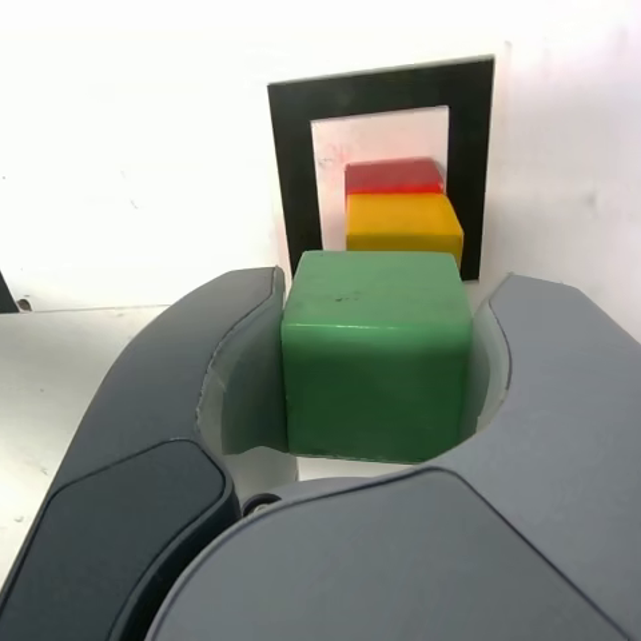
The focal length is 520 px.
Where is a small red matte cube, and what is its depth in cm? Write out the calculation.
Pixel: (402, 174)
Edge pixels: (346, 177), (440, 175)
Size in pixels = √((440 - 346)² + (177 - 175)²) = 94 px
True size ≈ 4.1 cm
Depth = focal length · true size / size in pixels = 520 · 4.1 / 94 = 22.7 cm
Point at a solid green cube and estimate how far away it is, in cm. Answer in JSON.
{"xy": [375, 327], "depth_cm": 10.3}
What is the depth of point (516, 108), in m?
0.23
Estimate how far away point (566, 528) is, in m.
0.06
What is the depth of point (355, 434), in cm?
11.4
